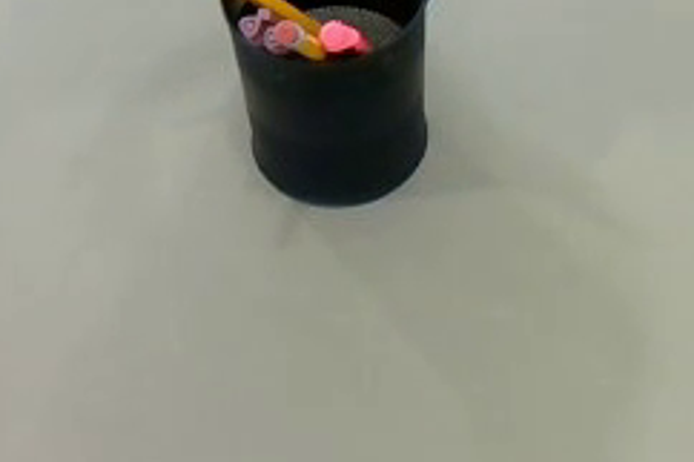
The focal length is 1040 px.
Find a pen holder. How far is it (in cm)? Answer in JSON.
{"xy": [336, 121], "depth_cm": 40.9}
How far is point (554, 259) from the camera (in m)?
0.447
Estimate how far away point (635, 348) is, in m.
0.425
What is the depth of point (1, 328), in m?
0.439
